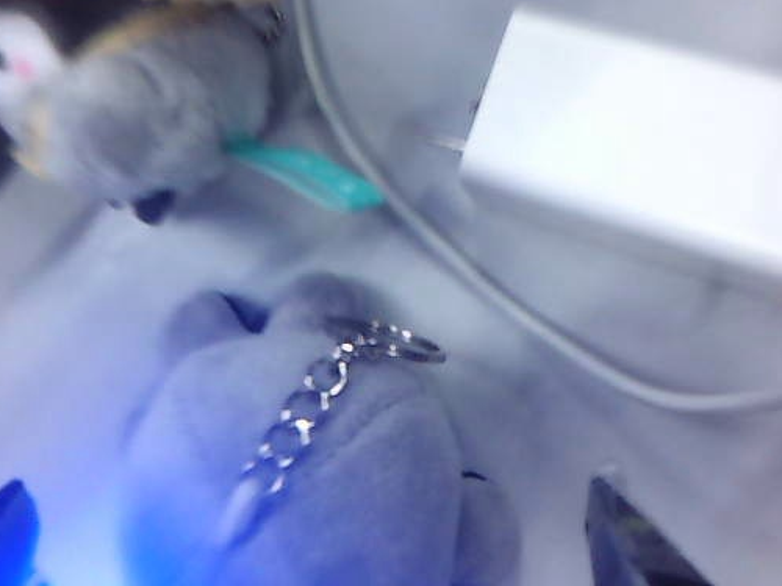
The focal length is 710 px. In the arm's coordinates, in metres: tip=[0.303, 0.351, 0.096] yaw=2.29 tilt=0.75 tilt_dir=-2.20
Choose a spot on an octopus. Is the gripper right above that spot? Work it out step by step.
Octopus: pixel (333, 494)
Going straight down, the gripper lands at: (329, 470)
Offset right in the image ≈ 0.001 m
Offset up in the image ≈ -0.003 m
Image right, in the arm's axes = (cos(yaw), sin(yaw)) = (cos(2.29), sin(2.29)) = (-0.659, 0.752)
Image up, in the arm's axes = (-sin(yaw), cos(yaw)) = (-0.752, -0.659)
Move = offset right × image right + offset up × image up = 0.001 × (-0.659, 0.752) + (-0.003) × (-0.752, -0.659) = (0.002, 0.003) m
Goal = tip + move = (0.303, 0.351) + (0.002, 0.003) = (0.305, 0.354) m
Distance to move = √(0.002² + 0.003²) = 0.004 m
Lined up (within 0.02 m)? 0.004 < 0.02, so yes
